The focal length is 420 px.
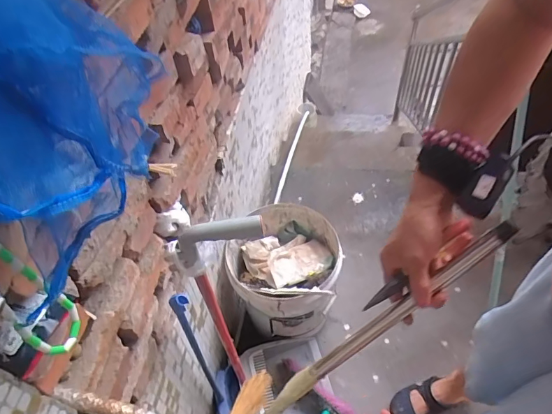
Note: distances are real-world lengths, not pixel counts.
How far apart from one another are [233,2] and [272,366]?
106.2 cm

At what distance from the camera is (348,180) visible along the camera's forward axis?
185.5cm

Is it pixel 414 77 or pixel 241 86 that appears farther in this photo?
pixel 414 77

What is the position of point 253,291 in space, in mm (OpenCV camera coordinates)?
(-64, 235, 1166)

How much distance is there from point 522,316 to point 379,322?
258 millimetres

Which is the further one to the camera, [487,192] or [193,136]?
[193,136]

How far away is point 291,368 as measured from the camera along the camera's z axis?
1.272 metres

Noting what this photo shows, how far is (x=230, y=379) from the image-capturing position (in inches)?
49.59

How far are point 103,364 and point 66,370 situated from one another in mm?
57

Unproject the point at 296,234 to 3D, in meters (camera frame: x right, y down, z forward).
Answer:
(0.065, 0.090, 1.350)

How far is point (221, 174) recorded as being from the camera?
45.29 inches

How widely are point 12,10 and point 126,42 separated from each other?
0.252ft

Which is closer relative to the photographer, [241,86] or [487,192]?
[487,192]

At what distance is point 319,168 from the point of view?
1.924 meters

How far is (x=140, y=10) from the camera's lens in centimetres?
67.8

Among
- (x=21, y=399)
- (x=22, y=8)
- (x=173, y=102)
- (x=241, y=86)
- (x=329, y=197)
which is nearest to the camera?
(x=22, y=8)

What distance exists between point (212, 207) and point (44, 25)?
0.785 m

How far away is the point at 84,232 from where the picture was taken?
0.394 metres

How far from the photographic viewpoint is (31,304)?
47.7 cm

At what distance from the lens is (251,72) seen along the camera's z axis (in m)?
1.405

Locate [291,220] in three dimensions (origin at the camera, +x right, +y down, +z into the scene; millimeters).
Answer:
(46, 42, 1330)

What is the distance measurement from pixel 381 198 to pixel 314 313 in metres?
0.659

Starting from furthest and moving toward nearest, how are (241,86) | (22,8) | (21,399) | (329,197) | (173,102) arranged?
1. (329,197)
2. (241,86)
3. (173,102)
4. (21,399)
5. (22,8)
